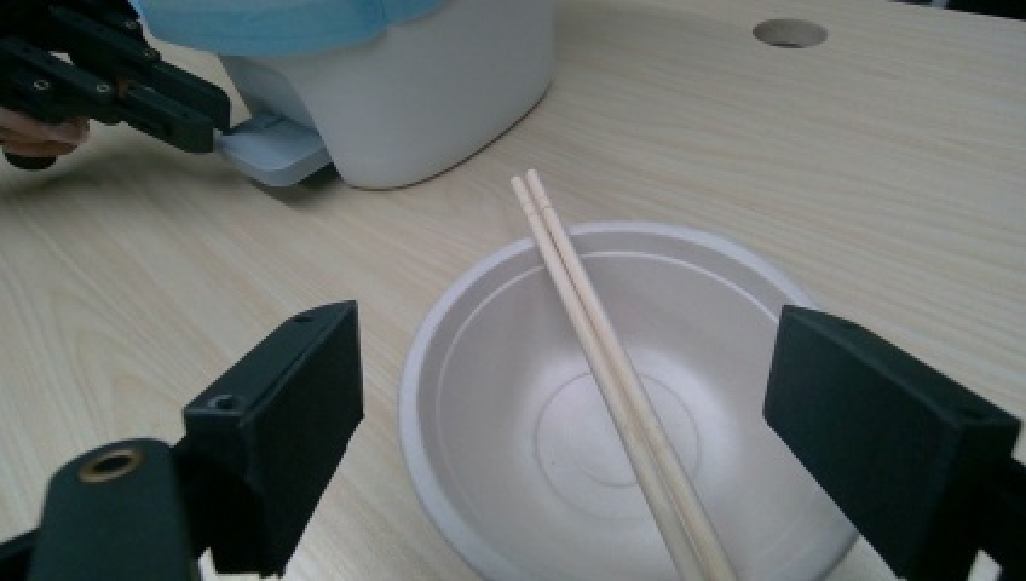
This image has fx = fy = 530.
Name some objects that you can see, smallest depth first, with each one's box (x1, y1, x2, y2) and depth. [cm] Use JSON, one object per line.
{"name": "wooden chopstick", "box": [513, 169, 736, 581], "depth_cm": 12.1}
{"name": "white paper bowl", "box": [399, 223, 854, 581], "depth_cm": 18.4}
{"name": "white plastic trash bin", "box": [140, 0, 554, 189], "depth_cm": 25.0}

